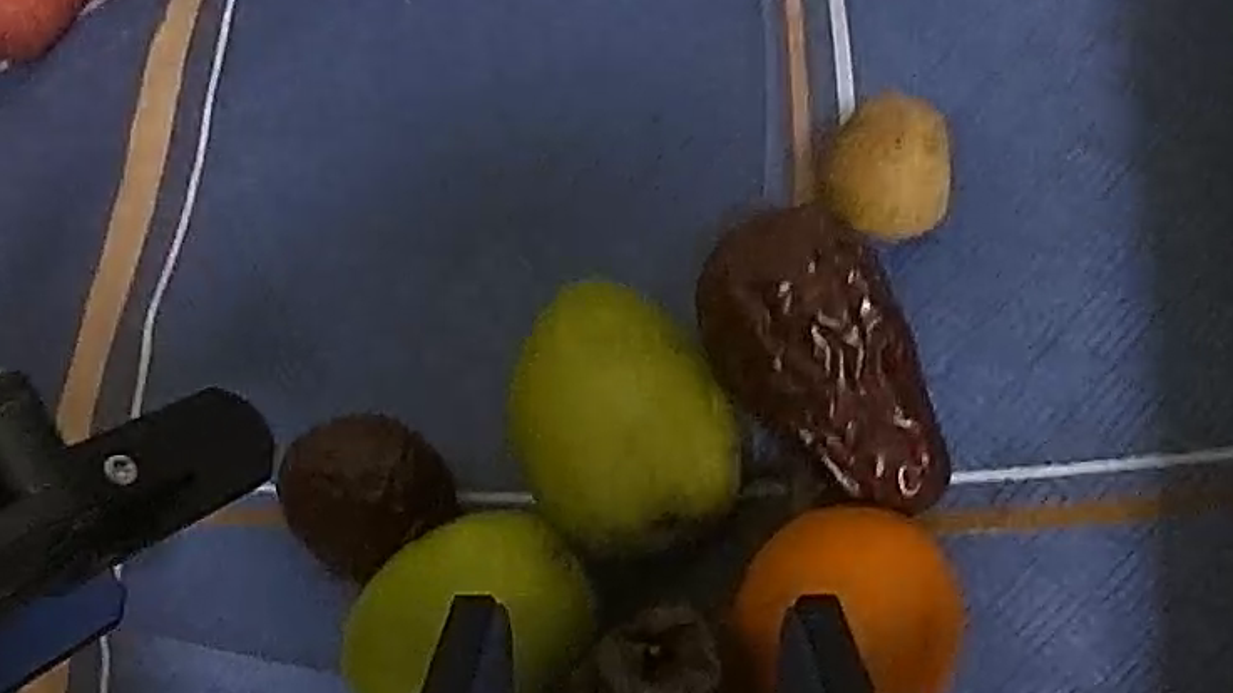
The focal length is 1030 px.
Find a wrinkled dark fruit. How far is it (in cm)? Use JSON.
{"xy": [810, 349], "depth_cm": 15.5}
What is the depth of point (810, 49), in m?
0.200
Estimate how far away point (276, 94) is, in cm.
28.3
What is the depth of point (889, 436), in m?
0.152
